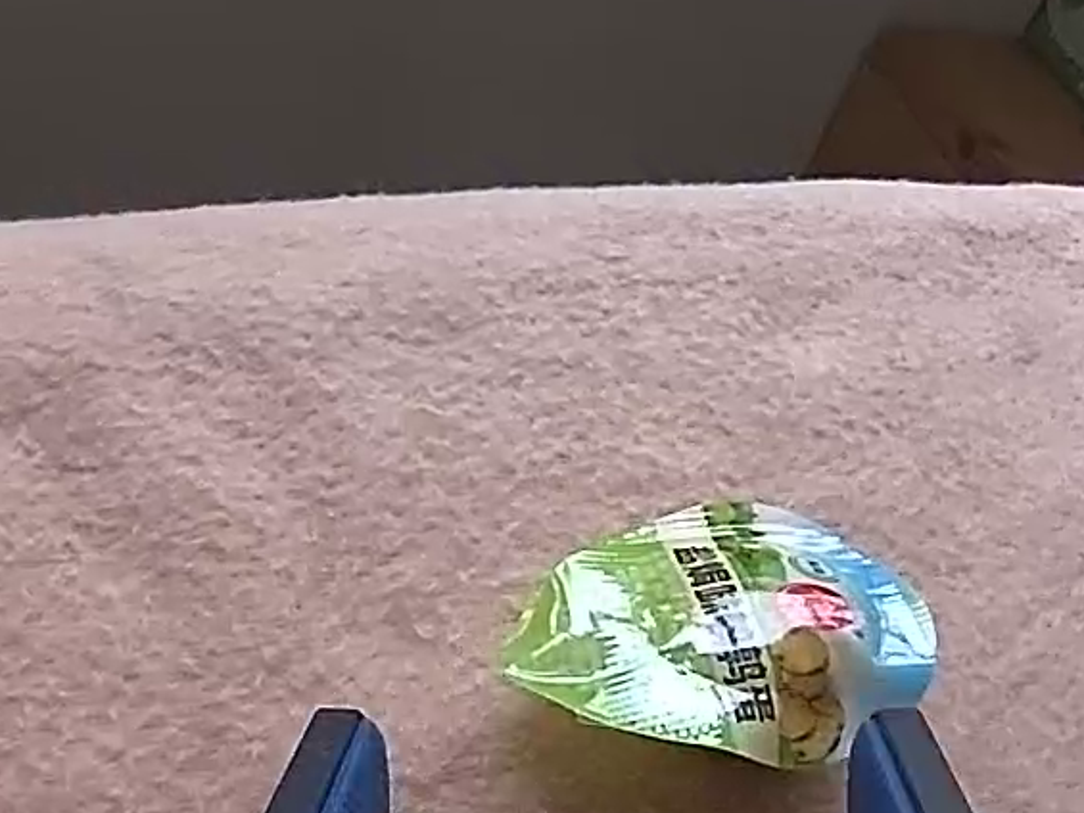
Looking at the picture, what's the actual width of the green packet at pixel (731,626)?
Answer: 4.9 centimetres
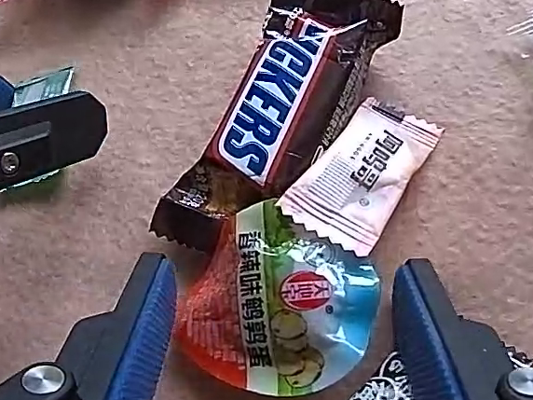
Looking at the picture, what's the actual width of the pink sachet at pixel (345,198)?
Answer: 2.0 centimetres
